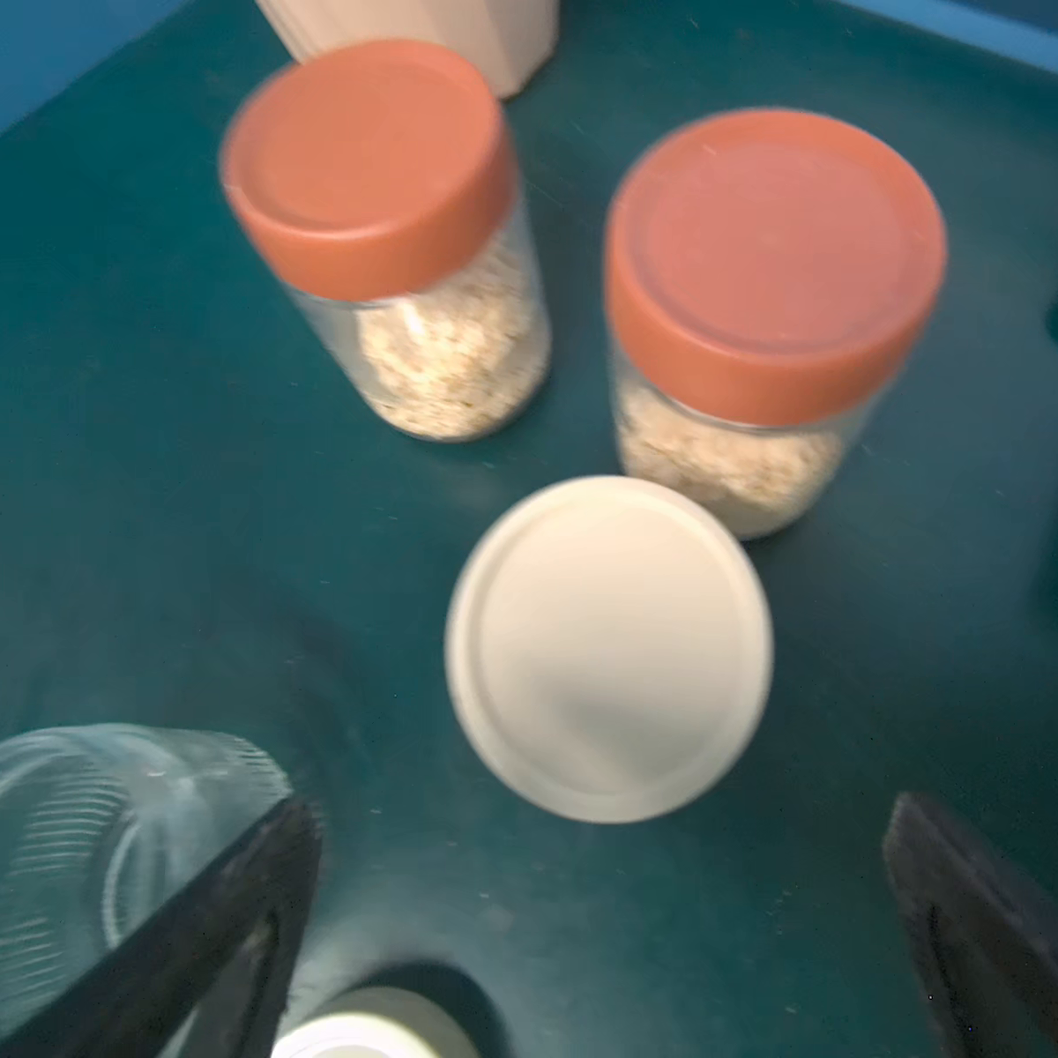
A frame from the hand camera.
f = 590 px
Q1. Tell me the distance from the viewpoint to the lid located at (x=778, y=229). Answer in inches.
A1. 5.7 in

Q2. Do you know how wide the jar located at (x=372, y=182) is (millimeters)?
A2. 76 mm

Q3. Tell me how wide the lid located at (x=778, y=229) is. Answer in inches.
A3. 3.1 in

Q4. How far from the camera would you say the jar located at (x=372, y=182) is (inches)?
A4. 6.3 in

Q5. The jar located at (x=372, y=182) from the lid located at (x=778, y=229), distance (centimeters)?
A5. 10.8 cm

